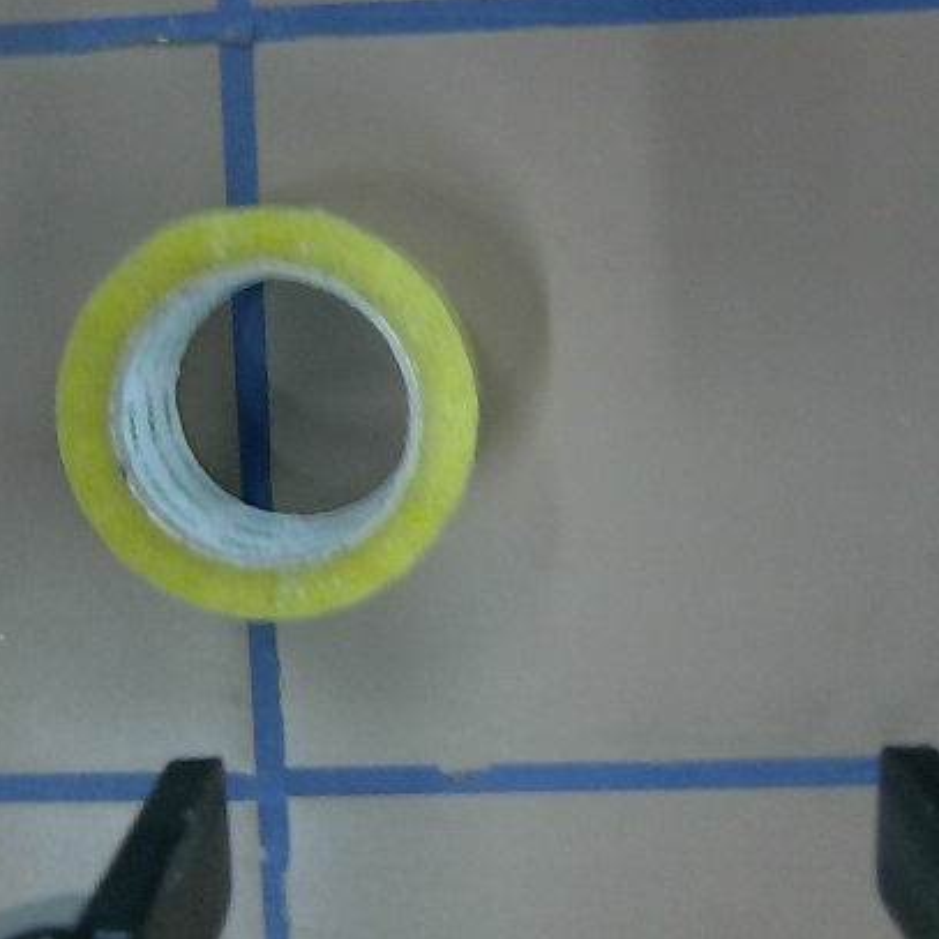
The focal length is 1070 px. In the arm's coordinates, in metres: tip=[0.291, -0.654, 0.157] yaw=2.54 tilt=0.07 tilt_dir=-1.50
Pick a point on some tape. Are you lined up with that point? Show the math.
Tape: at (234, 557)
Spot straight below the gripper: (532, 550)
Offset right in the picture ≈ -0.080 m
Offset up in the picture ≈ 0.009 m
Picture right, in the arm's axes = (cos(yaw), sin(yaw)) = (cos(2.54), sin(2.54)) = (-0.824, 0.566)
Picture up, in the arm's axes = (-sin(yaw), cos(yaw)) = (-0.566, -0.824)
Move = offset right × picture right + offset up × picture up = -0.080 × (-0.824, 0.566) + 0.009 × (-0.566, -0.824) = (0.061, -0.053) m
Target = tip + move = (0.291, -0.654) + (0.061, -0.053) = (0.352, -0.707) m
Length of the move = √(0.061² + (-0.053)²) = 0.081 m
Lined up (within 0.02 m)? 0.081 ≥ 0.02, so no
